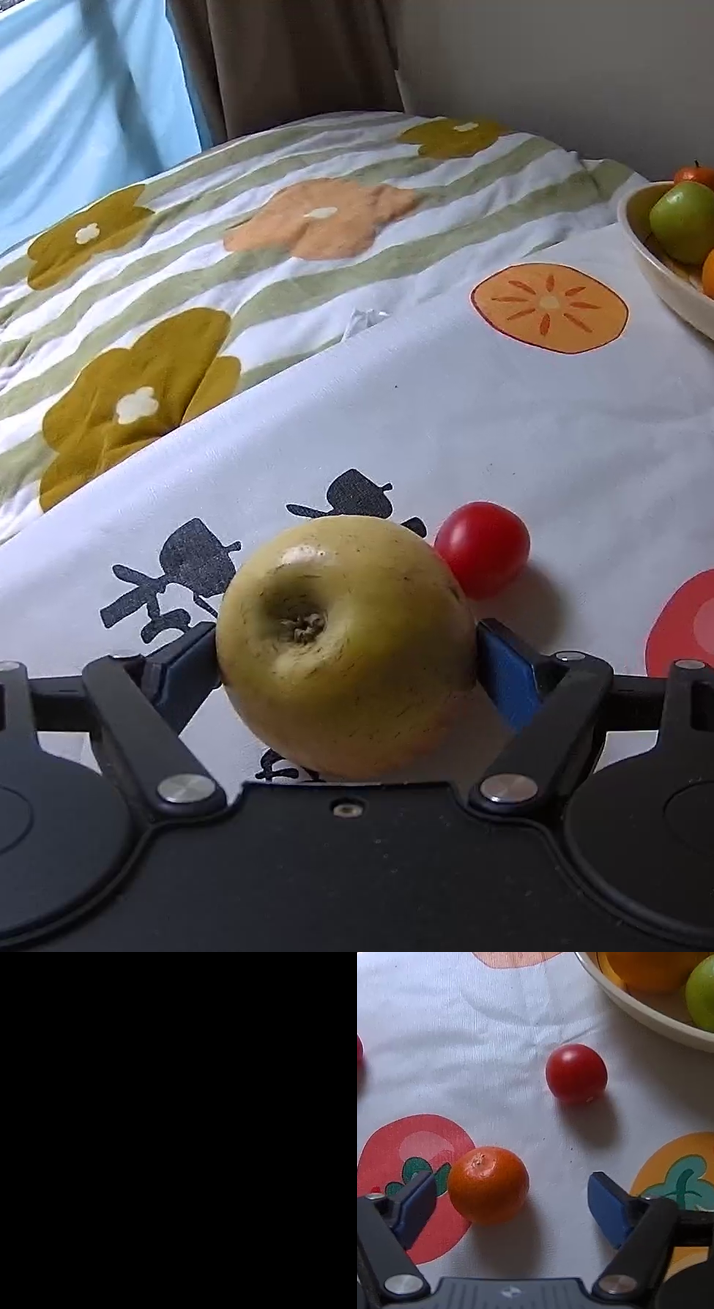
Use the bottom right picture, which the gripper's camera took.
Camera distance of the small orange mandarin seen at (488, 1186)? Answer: About 15.8 cm
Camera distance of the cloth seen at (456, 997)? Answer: About 24.2 cm
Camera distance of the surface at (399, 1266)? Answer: About 6.4 cm
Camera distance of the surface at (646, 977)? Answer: About 19.3 cm
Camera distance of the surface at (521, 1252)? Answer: About 16.8 cm
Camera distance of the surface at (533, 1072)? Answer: About 20.9 cm
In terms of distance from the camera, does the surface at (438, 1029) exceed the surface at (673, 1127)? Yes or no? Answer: Yes
